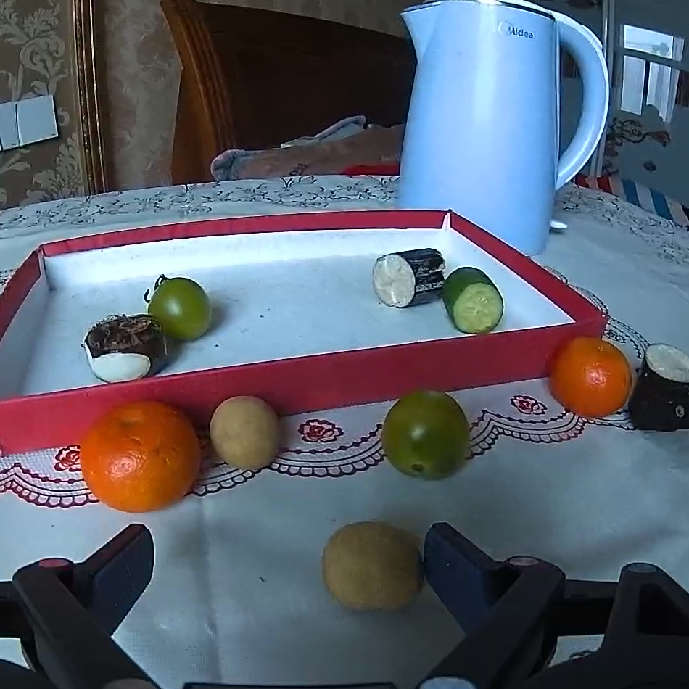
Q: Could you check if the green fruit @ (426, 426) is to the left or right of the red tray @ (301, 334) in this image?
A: Right.
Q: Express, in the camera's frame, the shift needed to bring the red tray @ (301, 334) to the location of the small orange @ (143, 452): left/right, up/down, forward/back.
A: Left: 56 millimeters, then down: 55 millimeters, then back: 121 millimeters.
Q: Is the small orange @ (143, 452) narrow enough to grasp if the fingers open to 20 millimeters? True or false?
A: False.
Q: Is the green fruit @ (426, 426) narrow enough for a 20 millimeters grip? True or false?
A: False.
